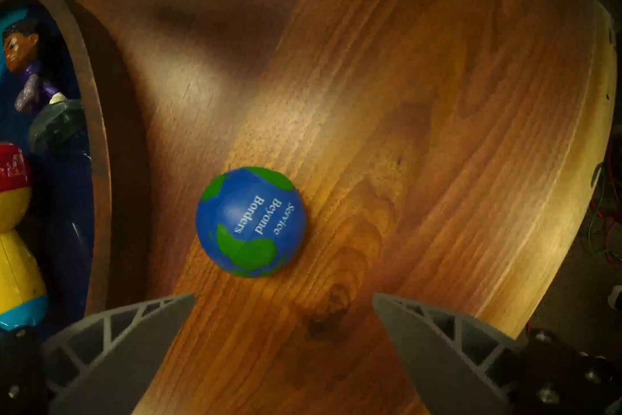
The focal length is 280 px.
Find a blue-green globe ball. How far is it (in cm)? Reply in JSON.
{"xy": [251, 215], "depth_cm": 13.6}
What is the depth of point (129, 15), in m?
0.192
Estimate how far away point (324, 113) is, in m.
0.185
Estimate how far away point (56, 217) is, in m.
0.210
